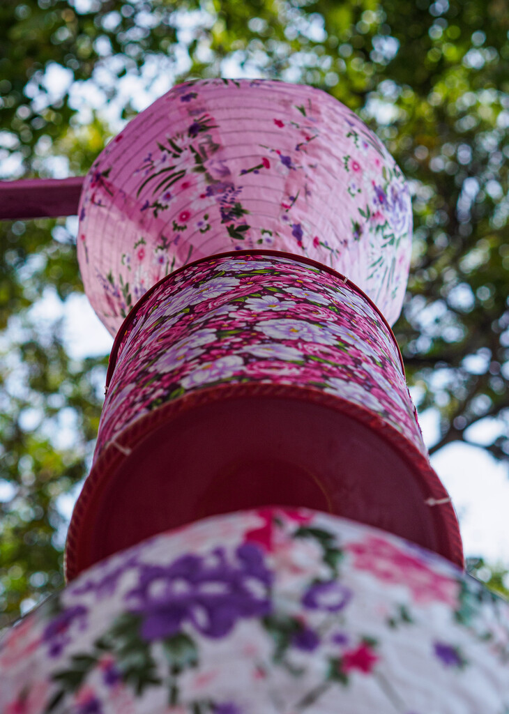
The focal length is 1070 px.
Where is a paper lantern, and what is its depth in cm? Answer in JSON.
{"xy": [258, 410], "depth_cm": 95.7}
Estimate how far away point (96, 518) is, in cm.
96.1
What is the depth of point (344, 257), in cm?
131.4
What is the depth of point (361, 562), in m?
0.751
